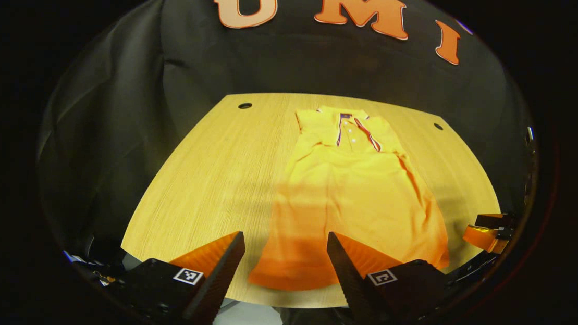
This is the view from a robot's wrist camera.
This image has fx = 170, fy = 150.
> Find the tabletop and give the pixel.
212,183
